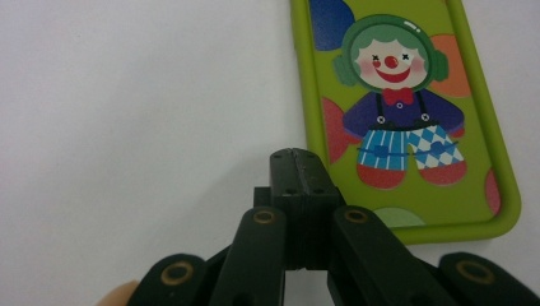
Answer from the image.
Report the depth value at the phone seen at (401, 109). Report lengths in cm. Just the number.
12.1
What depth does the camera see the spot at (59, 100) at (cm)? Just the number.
12.5
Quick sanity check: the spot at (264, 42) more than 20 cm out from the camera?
No
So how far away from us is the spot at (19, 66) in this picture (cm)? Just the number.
12.8
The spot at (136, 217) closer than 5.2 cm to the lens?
No
